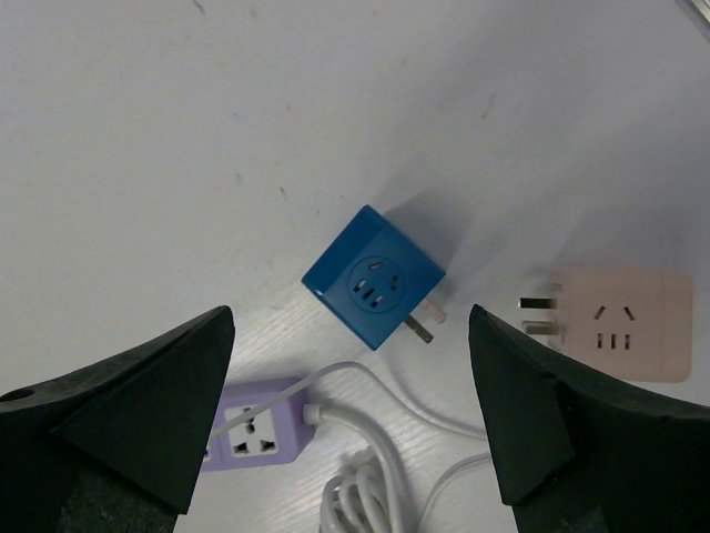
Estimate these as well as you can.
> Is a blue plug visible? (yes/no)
yes
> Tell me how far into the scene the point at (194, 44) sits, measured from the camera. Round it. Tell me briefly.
The point at (194, 44) sits 0.32 meters from the camera.
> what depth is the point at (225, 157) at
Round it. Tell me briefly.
Measured from the camera, the point at (225, 157) is 0.32 meters away.
